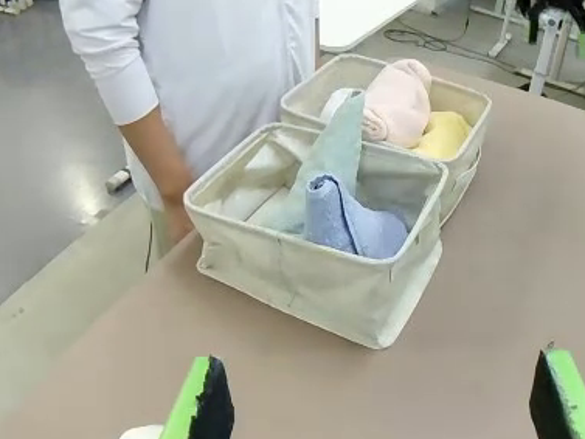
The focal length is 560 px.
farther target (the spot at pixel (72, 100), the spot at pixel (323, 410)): spot at pixel (72, 100)
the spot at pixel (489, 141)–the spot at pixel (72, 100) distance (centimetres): 257
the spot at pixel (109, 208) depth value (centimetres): 224
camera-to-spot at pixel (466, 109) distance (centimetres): 88
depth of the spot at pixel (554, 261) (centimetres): 75
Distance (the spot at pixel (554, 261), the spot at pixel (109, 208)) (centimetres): 187
